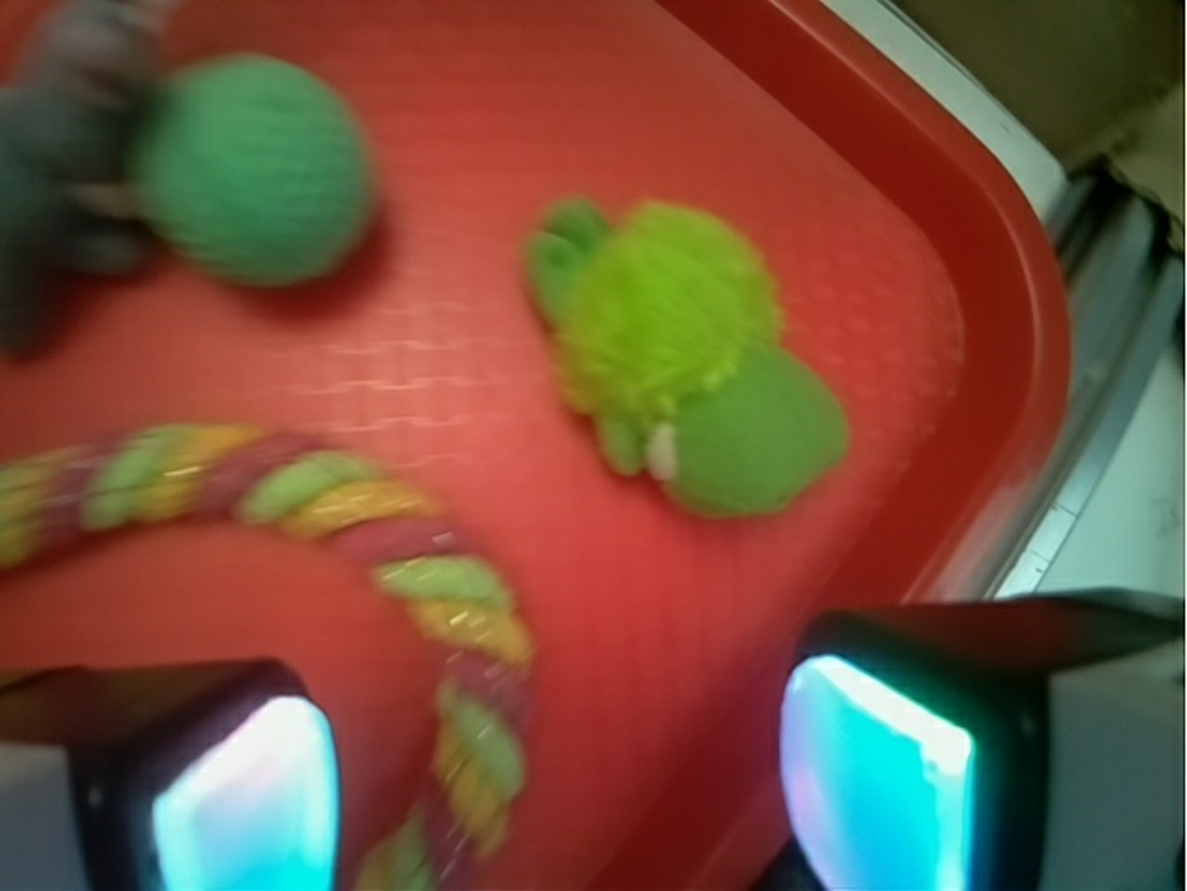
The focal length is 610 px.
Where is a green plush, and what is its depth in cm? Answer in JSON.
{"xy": [249, 166], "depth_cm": 10.0}
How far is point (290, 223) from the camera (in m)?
0.11
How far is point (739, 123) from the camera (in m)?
0.15
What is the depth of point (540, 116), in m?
0.14
